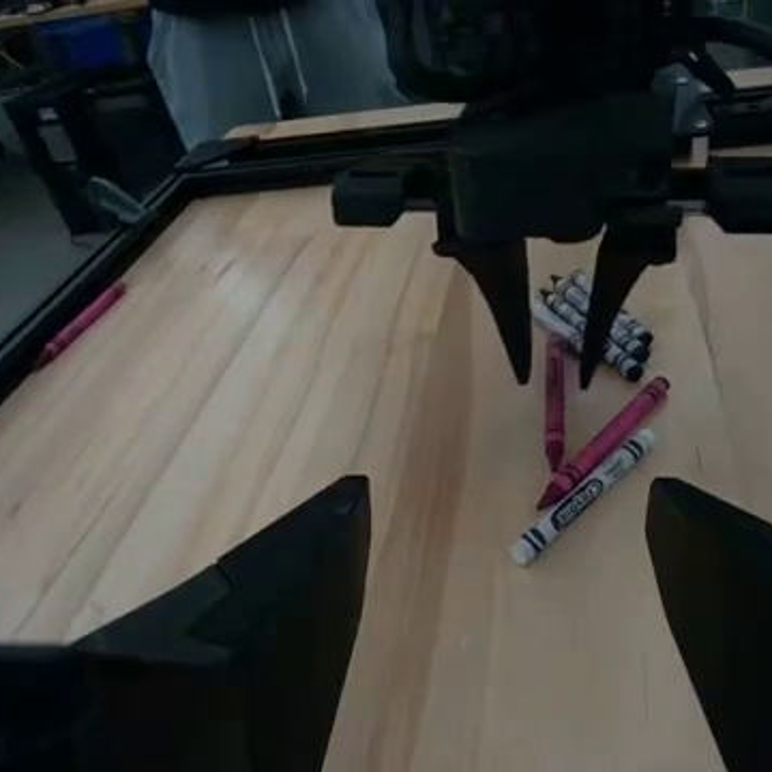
Determine whether the gripper lies to the right or left of the red crayon near (627, 421) in image coordinates.
[A] right
[B] left
B
What displacement of the pinkish-red crayon near (556, 397), in camera-frame left/right, up/down and forward/back, would make it coincide with the red crayon near (627, 421)?
[A] left: 2.8 centimeters, then down: 1.0 centimeters, then back: 1.9 centimeters
[B] right: 2.8 centimeters, then down: 1.0 centimeters, then back: 1.9 centimeters
B
